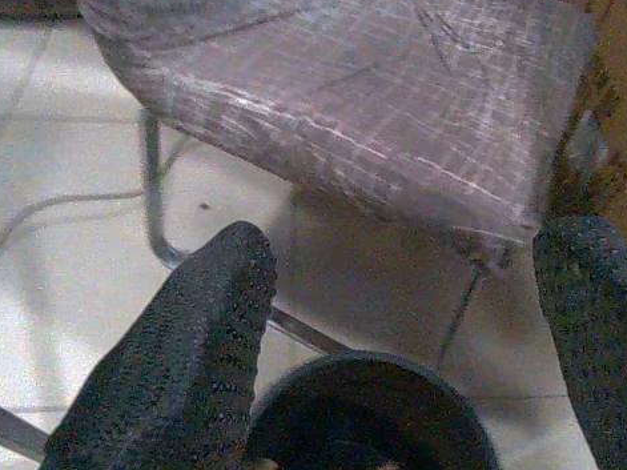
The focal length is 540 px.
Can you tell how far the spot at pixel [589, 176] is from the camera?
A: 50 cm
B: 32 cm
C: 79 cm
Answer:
C
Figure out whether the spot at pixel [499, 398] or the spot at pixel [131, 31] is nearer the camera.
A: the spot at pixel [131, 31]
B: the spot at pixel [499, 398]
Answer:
A
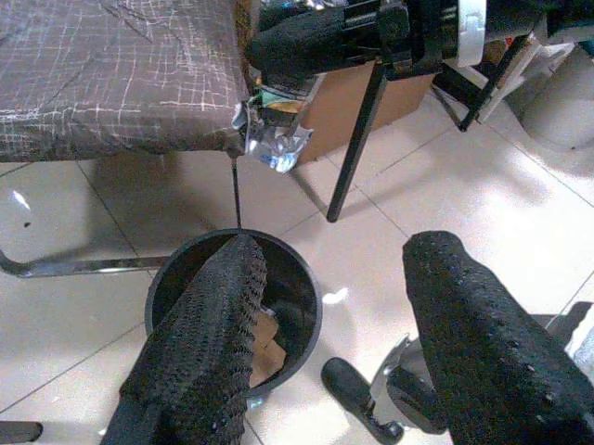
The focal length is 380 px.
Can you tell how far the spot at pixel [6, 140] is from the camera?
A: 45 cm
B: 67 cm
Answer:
A
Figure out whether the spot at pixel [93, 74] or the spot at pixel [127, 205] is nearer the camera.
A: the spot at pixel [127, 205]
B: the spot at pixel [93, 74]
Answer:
B
